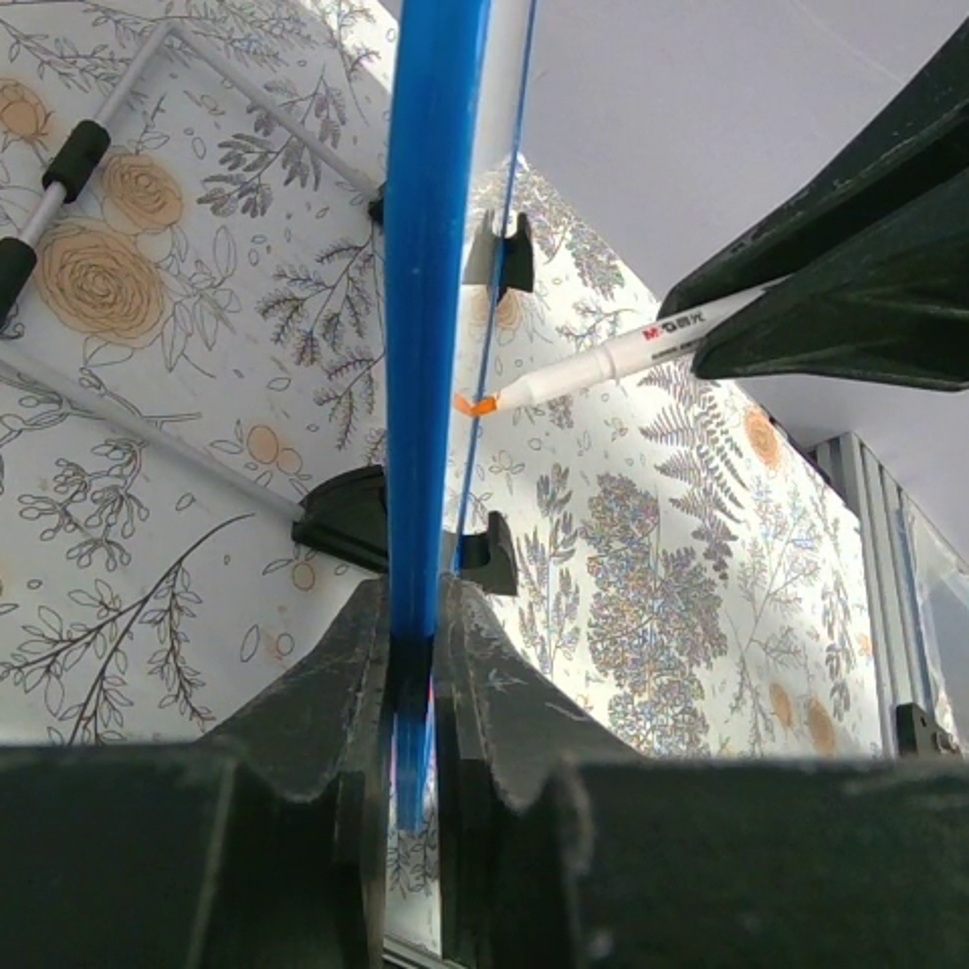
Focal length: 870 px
how much do we shift the wrist sideways to center the fingers on the white marker
In cm, please.
5.6 cm right
Determine the axial distance between the fingertips and the white marker. In cm, please.
8.1 cm
